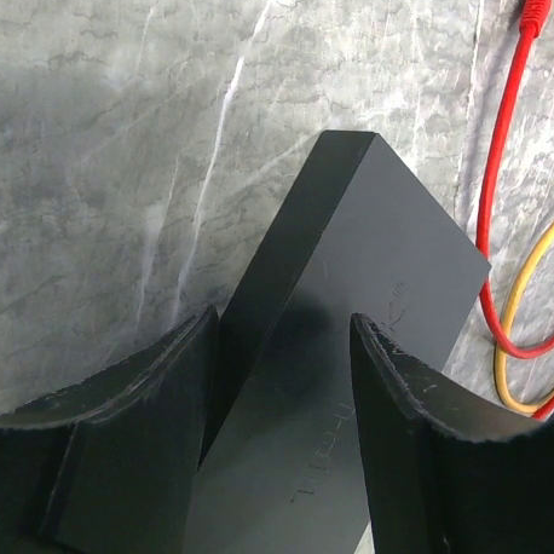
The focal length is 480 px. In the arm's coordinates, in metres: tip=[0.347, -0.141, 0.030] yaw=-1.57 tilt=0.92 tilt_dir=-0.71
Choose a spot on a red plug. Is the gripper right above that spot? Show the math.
Red plug: pixel (536, 10)
Spot straight below the gripper: (283, 323)
Gap right in the image ≈ 0.143 m
Gap up in the image ≈ 0.116 m
Image right, in the arm's axes = (cos(yaw), sin(yaw)) = (cos(-1.57), sin(-1.57)) = (0.001, -1.000)
Image up, in the arm's axes = (-sin(yaw), cos(yaw)) = (1.000, 0.001)
Move = gap right * image right + gap up * image up = 0.143 * (0.001, -1.000) + 0.116 * (1.000, 0.001) = (0.116, -0.143) m
New position = tip + move = (0.347, -0.141) + (0.116, -0.143) = (0.463, -0.284) m
Distance to move = sqrt(0.116^2 + (-0.143)^2) = 0.184 m
Lined up (within 0.02 m)? 0.184 >= 0.02, so no
